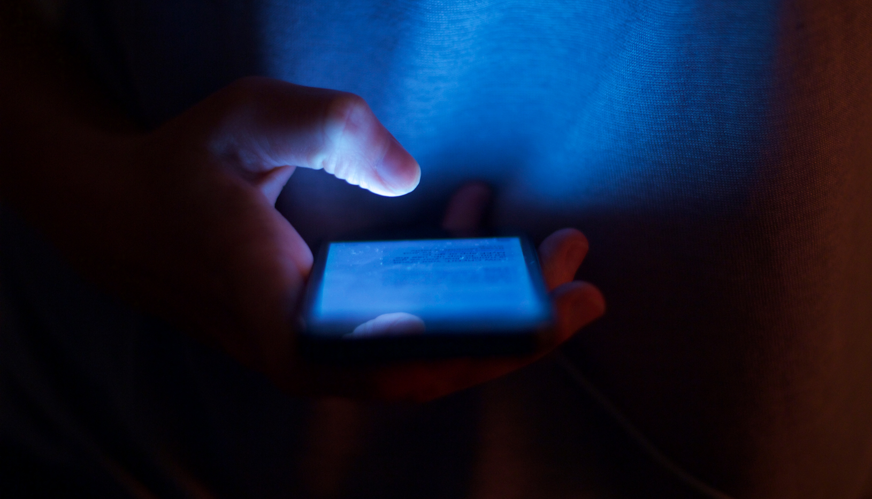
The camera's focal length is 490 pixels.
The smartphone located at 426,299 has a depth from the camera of 5.7 in.
